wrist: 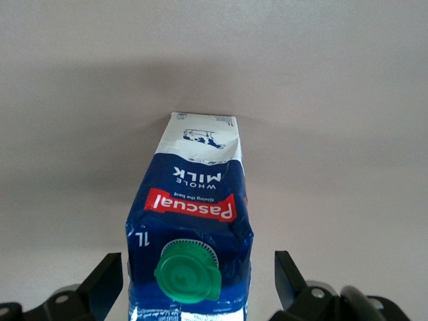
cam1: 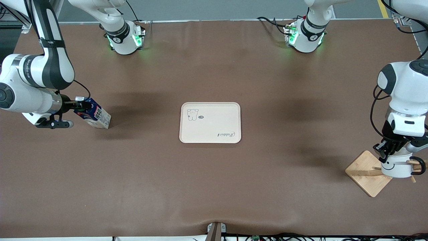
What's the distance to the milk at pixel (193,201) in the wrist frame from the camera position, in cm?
15.7 cm.
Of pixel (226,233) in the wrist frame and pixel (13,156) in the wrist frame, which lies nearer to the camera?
Pixel (226,233) in the wrist frame.
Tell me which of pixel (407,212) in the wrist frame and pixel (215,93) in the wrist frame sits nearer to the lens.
Pixel (215,93) in the wrist frame.
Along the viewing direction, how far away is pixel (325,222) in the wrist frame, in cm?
37.6 cm.
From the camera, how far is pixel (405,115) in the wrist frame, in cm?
31.0 cm.
